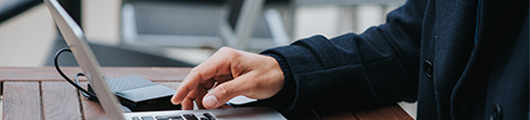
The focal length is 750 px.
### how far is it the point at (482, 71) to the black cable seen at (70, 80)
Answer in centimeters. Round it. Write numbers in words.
Sixty-eight centimetres

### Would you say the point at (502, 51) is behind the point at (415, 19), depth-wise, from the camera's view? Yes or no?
No

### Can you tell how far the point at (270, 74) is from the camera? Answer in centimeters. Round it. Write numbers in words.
One hundred twenty-three centimetres

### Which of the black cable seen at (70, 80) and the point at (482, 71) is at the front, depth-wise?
The point at (482, 71)

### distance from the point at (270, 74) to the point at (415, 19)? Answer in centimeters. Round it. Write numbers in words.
Thirty-two centimetres

